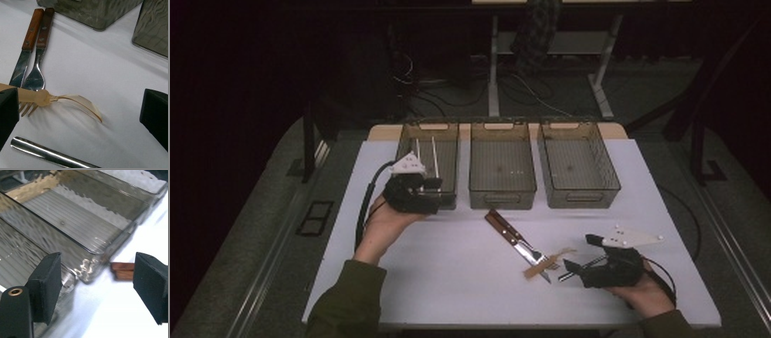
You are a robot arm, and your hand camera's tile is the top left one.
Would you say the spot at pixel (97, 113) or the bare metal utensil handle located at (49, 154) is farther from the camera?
The spot at pixel (97, 113)
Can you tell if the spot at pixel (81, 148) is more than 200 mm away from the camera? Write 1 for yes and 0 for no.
0
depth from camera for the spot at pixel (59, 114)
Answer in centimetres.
13.8 cm
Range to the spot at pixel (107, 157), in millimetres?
118 mm
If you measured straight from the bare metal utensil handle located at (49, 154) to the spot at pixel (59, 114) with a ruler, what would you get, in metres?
0.035 m
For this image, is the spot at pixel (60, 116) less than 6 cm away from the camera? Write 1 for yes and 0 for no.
0
